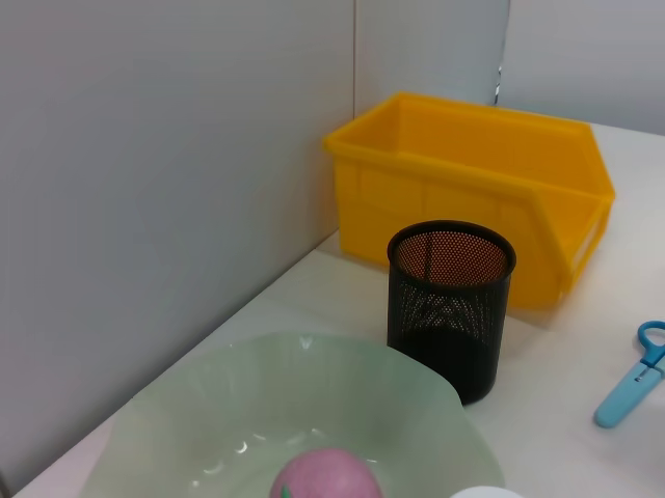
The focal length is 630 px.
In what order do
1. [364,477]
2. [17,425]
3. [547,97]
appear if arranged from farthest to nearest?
[547,97] → [17,425] → [364,477]

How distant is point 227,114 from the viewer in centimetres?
45.9

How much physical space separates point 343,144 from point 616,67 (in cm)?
52.3

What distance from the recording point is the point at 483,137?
59.6 centimetres

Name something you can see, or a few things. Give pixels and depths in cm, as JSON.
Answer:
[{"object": "pen holder", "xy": [452, 301], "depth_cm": 38.9}]

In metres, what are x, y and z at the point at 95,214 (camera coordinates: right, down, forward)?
(-0.140, -0.023, 0.387)

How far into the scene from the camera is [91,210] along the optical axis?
1.260ft

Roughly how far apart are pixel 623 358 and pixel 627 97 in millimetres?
525

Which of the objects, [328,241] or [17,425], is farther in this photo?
[328,241]

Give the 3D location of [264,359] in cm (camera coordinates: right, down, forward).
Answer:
(-4.0, 7.1, 41.7)

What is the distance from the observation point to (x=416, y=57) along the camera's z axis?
68.2cm

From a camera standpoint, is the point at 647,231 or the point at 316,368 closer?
the point at 316,368

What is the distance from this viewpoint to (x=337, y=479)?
0.336 m

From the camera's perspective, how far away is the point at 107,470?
1.121ft

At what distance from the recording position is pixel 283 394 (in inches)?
16.47

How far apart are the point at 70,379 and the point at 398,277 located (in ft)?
0.726

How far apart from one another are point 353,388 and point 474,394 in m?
0.089

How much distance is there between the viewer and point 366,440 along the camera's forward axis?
1.333ft
